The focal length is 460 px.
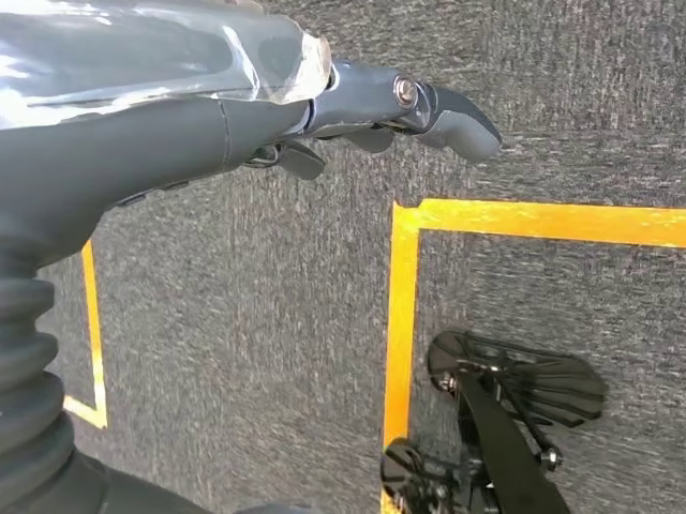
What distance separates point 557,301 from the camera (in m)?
0.454

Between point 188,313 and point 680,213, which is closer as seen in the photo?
point 680,213

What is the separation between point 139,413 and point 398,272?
507 mm

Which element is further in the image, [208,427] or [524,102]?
[208,427]

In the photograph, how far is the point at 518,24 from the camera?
459mm

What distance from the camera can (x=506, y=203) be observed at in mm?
474

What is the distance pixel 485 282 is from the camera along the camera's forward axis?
0.487 metres

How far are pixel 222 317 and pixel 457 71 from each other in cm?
44.1

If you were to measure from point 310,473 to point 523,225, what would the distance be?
1.353 ft

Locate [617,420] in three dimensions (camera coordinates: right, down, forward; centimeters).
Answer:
(27.1, 16.2, 43.4)

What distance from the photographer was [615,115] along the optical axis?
423mm

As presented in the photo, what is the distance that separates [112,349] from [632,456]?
758 millimetres

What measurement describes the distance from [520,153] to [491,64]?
0.327 ft

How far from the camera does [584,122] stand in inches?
17.14

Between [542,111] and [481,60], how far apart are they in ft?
0.283

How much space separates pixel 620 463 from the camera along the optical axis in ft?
1.427

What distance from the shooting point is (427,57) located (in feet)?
1.652

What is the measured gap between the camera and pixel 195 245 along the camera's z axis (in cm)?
68.8

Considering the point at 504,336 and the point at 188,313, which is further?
the point at 188,313

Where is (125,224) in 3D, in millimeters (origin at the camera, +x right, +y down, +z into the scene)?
(-346, -53, 768)

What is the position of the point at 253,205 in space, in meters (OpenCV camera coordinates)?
(-0.118, -0.069, 0.627)
